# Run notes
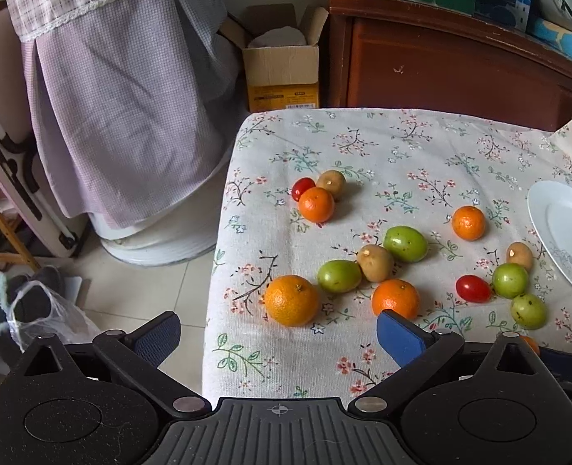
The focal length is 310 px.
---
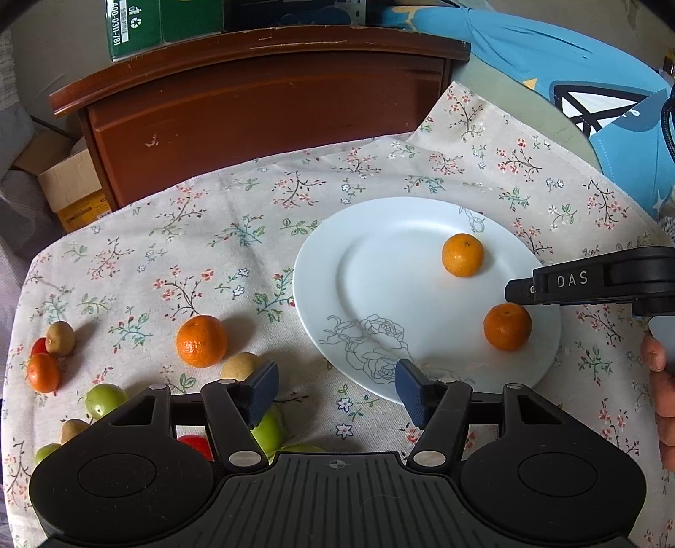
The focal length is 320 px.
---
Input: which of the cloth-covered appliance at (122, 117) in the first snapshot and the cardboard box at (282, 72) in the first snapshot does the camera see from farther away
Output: cardboard box
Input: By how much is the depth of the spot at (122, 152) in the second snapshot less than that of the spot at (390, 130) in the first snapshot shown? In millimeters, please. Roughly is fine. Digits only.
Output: 121
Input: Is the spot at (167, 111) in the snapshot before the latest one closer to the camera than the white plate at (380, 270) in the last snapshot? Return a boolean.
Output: False
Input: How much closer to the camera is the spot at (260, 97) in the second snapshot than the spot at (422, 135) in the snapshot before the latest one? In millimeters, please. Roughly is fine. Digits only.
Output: 86
